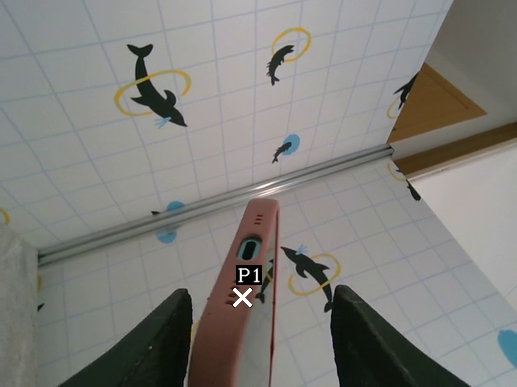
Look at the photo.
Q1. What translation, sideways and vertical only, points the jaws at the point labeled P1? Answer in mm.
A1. Left 6 millimeters; up 4 millimeters.

